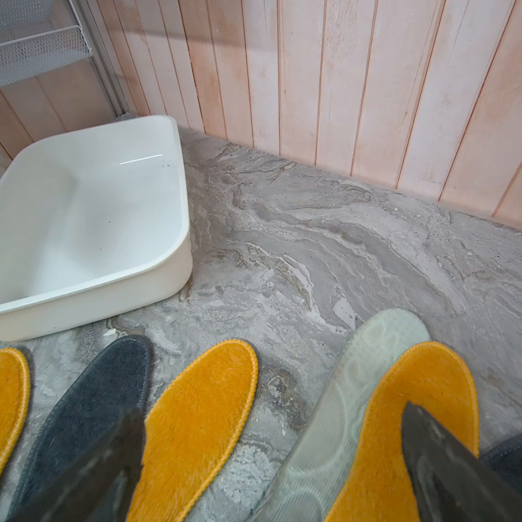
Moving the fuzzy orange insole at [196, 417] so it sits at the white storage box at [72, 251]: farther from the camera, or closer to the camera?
farther
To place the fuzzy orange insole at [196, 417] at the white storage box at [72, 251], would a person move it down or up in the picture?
up
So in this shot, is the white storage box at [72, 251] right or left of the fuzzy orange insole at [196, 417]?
left
